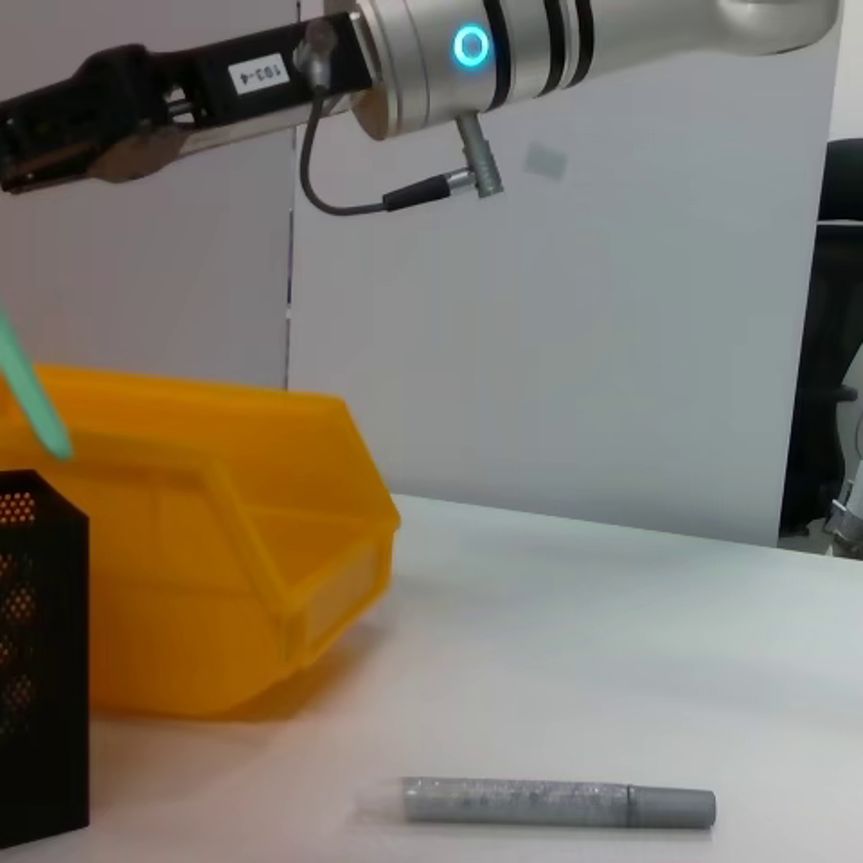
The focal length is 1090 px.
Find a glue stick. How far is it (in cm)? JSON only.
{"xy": [560, 802], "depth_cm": 39.5}
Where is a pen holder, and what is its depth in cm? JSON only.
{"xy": [36, 667], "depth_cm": 35.4}
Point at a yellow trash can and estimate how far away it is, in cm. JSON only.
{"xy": [218, 542], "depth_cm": 43.1}
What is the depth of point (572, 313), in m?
0.835
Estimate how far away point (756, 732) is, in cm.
49.1
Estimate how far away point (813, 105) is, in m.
0.788
